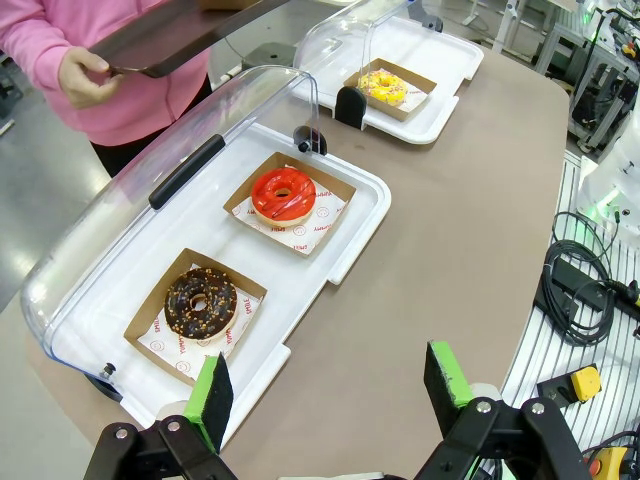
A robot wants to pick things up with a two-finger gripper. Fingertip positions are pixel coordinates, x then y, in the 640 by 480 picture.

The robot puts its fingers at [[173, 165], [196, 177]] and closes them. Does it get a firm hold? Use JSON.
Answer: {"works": true}

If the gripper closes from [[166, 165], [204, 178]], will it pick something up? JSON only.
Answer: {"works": true}

